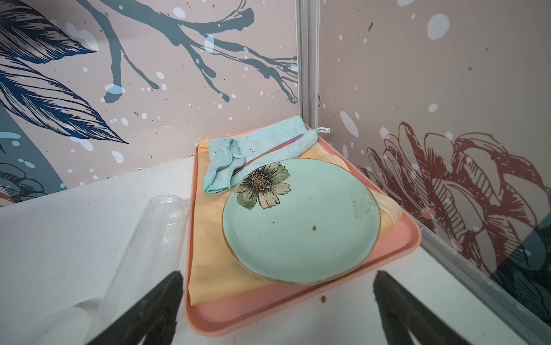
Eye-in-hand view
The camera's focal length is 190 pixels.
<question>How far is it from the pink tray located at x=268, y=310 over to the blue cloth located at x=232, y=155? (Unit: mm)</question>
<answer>I get 263 millimeters.</answer>
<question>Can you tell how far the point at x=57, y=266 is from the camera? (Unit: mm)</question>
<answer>Looks like 246 millimeters.</answer>
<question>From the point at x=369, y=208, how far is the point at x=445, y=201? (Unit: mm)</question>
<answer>Best guess: 115 millimeters.</answer>
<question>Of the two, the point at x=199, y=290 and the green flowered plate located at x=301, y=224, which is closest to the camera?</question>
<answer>The nearer one is the point at x=199, y=290.</answer>
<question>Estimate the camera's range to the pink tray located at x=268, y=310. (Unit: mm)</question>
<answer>That's 180 millimeters.</answer>
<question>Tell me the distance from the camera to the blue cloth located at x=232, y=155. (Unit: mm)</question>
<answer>Maybe 382 millimeters.</answer>
